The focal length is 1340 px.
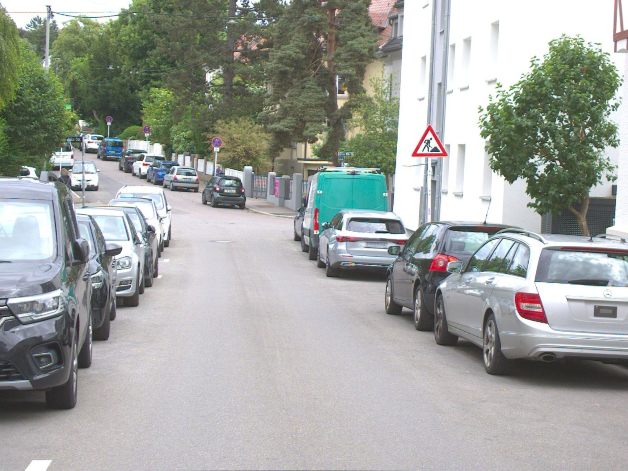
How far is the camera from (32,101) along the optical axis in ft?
126

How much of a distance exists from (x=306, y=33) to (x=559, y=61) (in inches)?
1401

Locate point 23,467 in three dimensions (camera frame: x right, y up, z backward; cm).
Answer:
(-174, -138, -803)

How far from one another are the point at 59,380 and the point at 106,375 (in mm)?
3093

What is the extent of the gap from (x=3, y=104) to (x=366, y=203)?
32.6 feet

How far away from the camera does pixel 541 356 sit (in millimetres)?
12615

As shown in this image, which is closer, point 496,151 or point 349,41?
point 496,151

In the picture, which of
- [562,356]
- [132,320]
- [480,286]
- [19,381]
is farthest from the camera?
[132,320]

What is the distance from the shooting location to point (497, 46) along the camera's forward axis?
31.8 meters

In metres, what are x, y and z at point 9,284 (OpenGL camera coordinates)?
(-2.17, -0.35, -9.56)

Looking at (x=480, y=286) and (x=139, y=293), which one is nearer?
(x=480, y=286)

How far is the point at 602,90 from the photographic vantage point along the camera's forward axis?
1014 inches

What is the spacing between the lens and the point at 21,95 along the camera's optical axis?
35.0 m

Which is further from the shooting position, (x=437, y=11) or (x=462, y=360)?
(x=437, y=11)

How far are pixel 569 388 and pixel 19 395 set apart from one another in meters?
5.61

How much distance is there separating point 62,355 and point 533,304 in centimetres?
493

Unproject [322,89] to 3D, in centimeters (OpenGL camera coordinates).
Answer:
(41, 683, -6329)

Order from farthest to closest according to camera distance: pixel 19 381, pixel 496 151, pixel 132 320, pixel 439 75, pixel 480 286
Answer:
pixel 439 75
pixel 496 151
pixel 132 320
pixel 480 286
pixel 19 381

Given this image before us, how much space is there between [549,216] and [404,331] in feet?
39.7

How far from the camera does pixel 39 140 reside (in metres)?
40.5

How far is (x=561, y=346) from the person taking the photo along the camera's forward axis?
12528mm

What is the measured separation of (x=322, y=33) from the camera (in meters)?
63.6

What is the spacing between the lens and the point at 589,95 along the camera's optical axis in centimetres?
2569
